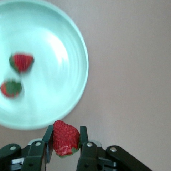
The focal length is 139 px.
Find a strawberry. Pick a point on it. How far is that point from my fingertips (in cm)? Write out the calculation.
Where the fingertips would meet: at (67, 139), depth ~ 16.4 cm
Strawberry: at (65, 138), depth ~ 12.9 cm
Forward = object depth - fingertip depth = 12.9 - 16.4 = -3.5 cm
Right of the fingertips ~ 0.1 cm
Down from the fingertips ~ -1.5 cm
Distance = sqrt(forward**2 + right**2 + down**2) = sqrt((-3.5)**2 + 0.1**2 + (-1.5)**2) = 3.8 cm
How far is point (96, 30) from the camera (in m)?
0.235
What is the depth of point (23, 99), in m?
0.236
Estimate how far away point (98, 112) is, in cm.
24.8
